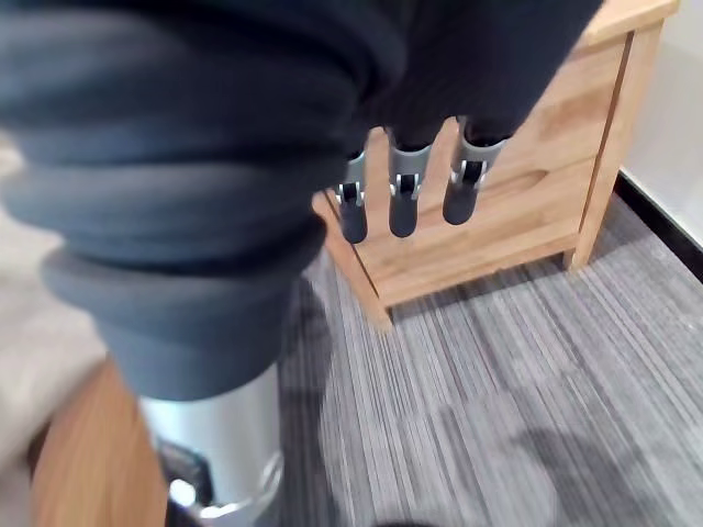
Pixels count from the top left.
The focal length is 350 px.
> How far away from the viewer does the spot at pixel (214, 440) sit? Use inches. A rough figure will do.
~3 inches
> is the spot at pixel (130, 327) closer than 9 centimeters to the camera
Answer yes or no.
Yes
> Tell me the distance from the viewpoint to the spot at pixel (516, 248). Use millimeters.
~594 millimeters
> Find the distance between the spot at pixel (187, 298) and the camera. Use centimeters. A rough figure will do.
~6 centimeters
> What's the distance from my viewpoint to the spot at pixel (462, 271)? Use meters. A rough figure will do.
~0.63 meters
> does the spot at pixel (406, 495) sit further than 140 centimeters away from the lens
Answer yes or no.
No
